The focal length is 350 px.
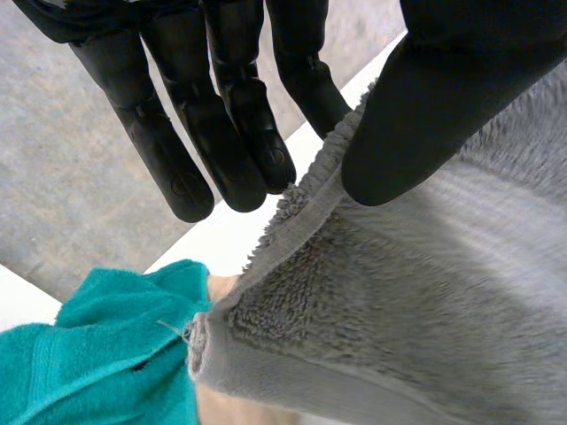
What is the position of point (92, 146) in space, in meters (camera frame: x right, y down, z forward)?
(-0.319, -0.115, 0.574)

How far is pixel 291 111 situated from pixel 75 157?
0.403 metres

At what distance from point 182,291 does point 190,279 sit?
0.026 metres

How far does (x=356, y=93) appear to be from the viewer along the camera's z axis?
726 millimetres

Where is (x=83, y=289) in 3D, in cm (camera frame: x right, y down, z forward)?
(-24.4, 9.0, 41.9)

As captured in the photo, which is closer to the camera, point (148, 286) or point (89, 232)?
point (148, 286)

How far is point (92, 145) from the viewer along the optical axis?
1.881 ft

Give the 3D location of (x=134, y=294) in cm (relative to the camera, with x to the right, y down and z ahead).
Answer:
(-16.0, 8.4, 36.9)

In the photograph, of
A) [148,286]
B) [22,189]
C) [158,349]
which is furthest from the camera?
[22,189]

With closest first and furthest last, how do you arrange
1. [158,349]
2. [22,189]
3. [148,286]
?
[158,349]
[148,286]
[22,189]

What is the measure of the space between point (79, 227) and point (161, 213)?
13.8 centimetres

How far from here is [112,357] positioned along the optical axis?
0.266 meters

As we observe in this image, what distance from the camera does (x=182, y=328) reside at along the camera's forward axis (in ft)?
1.004

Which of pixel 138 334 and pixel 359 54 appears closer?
pixel 138 334

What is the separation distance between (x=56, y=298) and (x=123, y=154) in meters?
0.285

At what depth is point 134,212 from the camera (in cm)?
62.8

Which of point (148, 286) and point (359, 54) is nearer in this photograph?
point (148, 286)

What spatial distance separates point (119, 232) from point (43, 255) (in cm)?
12.3

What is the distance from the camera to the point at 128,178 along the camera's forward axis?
60.9cm

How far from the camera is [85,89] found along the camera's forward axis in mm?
549

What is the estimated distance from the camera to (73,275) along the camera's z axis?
0.614m

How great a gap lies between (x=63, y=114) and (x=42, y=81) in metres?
0.053

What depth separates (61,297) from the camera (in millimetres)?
616
